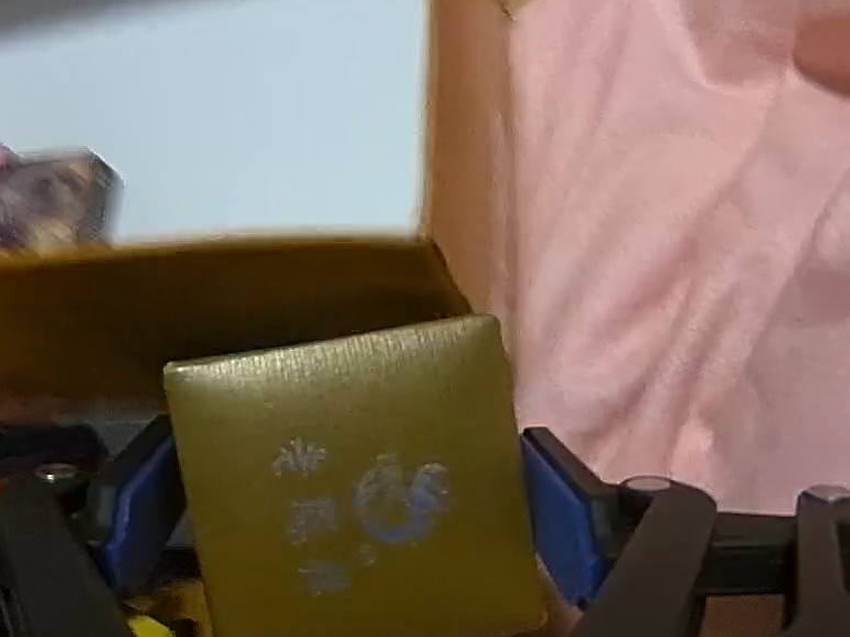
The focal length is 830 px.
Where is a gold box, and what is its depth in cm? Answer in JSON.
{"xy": [360, 484], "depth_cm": 12.2}
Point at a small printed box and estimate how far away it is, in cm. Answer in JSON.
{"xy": [51, 191], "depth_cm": 30.2}
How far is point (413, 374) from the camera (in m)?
0.127
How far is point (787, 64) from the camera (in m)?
0.229
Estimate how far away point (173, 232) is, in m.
0.302
